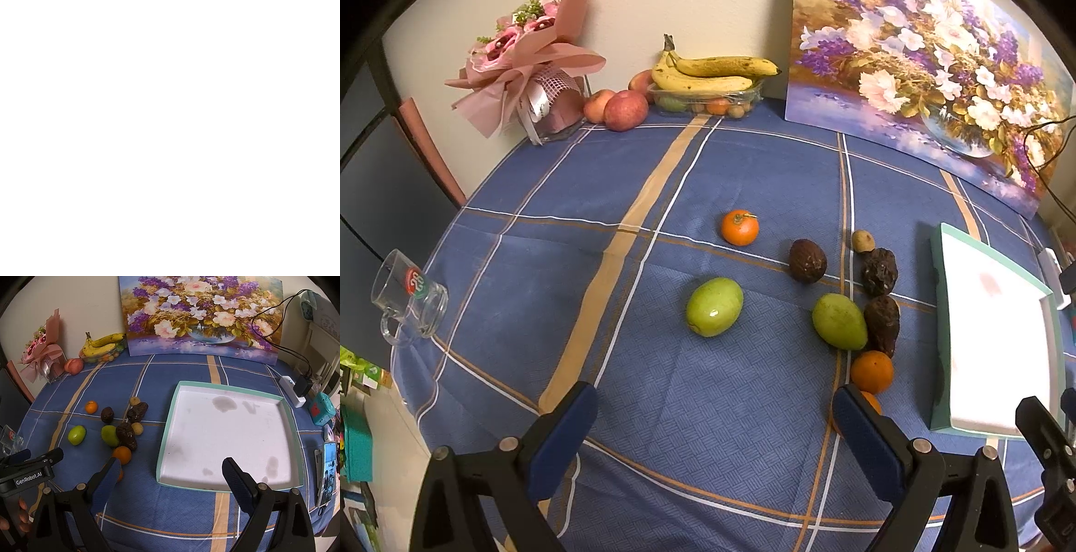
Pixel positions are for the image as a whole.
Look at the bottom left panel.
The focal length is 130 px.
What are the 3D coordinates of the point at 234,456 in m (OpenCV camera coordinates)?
(0.119, 0.078, 0.217)

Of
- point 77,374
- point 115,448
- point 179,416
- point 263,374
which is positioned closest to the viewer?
point 115,448

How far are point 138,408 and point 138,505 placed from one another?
0.19 meters

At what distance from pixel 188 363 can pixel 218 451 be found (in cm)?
28.5

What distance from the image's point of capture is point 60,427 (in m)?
0.30

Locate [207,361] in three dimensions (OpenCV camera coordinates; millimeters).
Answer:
(123, -174, 404)

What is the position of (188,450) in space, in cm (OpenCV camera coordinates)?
(3.3, 6.6, 23.5)

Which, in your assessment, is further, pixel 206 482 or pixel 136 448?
pixel 136 448

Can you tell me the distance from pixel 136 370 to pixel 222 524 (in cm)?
44.8

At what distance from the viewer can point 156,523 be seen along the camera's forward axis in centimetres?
16.1

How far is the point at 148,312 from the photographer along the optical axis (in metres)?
0.36

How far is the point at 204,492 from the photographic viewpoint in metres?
0.19

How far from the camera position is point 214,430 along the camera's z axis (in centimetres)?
25.4

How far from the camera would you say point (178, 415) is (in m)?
0.28

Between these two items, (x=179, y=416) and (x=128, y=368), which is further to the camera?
(x=128, y=368)

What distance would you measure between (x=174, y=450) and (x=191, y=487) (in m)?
0.07

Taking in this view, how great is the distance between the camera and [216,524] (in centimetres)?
15.0

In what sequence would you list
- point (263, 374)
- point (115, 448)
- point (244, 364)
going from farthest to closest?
point (244, 364) → point (263, 374) → point (115, 448)

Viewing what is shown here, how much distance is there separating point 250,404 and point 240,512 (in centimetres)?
24.2

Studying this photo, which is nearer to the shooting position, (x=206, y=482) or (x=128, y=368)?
(x=206, y=482)

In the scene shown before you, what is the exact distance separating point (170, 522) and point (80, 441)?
252 millimetres

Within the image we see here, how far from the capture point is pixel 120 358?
0.48 metres

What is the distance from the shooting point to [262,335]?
0.33 m
